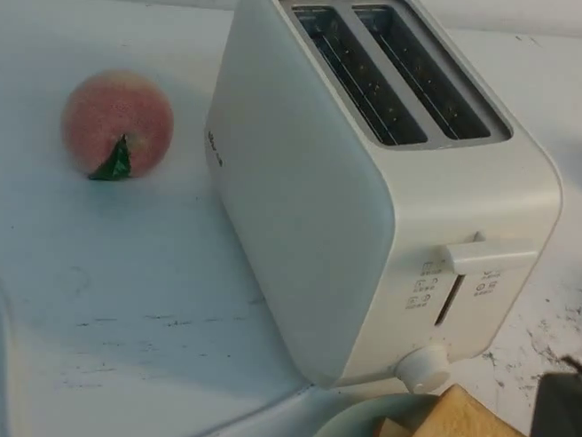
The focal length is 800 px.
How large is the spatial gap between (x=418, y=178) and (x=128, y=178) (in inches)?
9.91

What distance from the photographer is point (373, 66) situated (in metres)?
0.45

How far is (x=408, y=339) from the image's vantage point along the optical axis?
44.4cm

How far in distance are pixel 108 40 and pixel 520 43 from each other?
17.85 inches

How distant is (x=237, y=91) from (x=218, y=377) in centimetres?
18.1

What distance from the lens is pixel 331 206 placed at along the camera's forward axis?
1.360ft

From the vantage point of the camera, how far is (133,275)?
506mm

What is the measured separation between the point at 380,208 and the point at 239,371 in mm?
153

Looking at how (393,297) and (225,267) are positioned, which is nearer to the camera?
(393,297)

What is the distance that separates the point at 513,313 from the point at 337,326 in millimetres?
202

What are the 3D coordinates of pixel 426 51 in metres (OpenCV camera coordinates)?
(0.078, -0.096, 0.466)

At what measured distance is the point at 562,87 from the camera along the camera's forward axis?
840mm

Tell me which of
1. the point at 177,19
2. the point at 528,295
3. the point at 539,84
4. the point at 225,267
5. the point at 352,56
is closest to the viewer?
the point at 352,56

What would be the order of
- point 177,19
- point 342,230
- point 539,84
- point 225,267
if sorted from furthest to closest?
point 539,84 > point 177,19 > point 225,267 > point 342,230

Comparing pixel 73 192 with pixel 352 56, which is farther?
pixel 73 192

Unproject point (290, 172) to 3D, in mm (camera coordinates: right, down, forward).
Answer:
(0, -26, 455)

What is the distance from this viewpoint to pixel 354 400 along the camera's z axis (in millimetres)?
480

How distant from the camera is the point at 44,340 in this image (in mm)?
455

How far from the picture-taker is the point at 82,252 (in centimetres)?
50.9

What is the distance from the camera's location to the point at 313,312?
1.455 ft

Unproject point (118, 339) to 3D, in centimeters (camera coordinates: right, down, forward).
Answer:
(-10.1, 7.1, 46.9)

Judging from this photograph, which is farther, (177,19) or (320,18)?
(177,19)

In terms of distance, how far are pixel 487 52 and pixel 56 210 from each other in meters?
0.51
